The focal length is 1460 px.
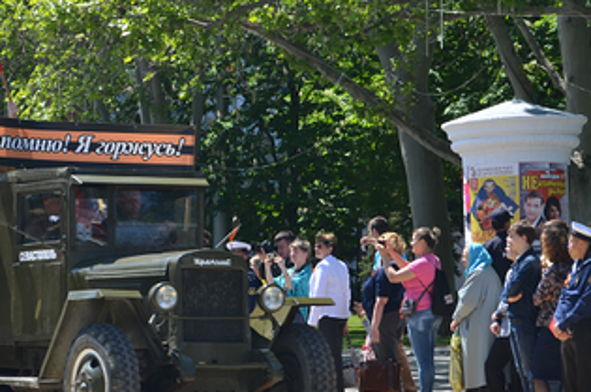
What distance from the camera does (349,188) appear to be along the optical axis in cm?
3853

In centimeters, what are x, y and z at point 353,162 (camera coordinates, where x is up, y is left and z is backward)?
(87, -150, -3799)

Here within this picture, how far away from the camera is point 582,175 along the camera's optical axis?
73.7 ft

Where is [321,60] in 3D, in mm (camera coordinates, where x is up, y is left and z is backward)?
(2133, -411, -23120)

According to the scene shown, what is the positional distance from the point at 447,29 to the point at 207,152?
30.5ft

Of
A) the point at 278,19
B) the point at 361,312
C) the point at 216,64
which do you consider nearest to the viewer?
the point at 361,312

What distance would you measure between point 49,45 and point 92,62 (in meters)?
0.72

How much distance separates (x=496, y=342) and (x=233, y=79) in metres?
23.9

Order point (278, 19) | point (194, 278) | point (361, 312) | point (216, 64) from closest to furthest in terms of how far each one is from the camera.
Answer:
point (194, 278)
point (361, 312)
point (278, 19)
point (216, 64)

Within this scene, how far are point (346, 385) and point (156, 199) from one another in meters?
5.94

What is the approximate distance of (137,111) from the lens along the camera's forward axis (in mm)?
37981

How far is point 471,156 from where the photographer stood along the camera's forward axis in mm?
16585

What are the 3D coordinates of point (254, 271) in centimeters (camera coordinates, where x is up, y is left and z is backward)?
(-93, 51, -1798)

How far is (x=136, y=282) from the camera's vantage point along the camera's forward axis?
38.1ft

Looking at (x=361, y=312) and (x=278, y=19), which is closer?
(x=361, y=312)

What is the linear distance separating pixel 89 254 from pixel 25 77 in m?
17.0

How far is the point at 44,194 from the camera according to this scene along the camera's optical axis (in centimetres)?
1239

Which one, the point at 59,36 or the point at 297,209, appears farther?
the point at 297,209

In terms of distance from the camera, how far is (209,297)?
11577 mm

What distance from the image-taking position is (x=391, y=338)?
612 inches

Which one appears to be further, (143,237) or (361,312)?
(361,312)

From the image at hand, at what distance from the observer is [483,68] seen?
32779mm

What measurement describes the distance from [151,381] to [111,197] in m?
1.65
